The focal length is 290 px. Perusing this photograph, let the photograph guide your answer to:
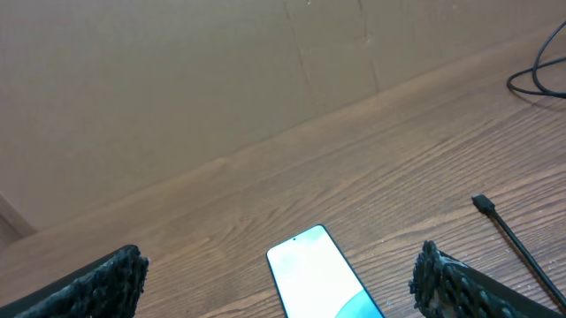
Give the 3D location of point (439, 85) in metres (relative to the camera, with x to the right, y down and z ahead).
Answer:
(0.309, -0.147, 0.565)

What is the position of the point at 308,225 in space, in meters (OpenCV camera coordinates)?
(0.030, 0.082, 0.356)

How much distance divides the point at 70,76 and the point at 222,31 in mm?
288

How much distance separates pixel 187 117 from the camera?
585mm

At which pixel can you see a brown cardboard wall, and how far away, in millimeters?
(221, 79), 568 millimeters

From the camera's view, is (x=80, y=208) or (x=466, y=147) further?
(x=80, y=208)

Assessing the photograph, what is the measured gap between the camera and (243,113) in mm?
602

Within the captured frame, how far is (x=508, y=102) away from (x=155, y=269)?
1.868 ft

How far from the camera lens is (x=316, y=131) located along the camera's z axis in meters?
0.578

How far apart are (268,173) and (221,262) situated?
18.6cm

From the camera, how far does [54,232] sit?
23.56 inches

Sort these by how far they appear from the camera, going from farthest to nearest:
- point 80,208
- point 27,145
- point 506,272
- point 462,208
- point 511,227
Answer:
point 80,208 → point 27,145 → point 462,208 → point 511,227 → point 506,272

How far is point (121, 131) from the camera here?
57.1 cm

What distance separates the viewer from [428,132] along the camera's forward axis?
0.441 m

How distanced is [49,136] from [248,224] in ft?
1.484

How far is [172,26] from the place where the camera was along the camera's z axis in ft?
1.692

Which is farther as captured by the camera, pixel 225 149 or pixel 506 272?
pixel 225 149

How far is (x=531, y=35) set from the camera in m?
0.618
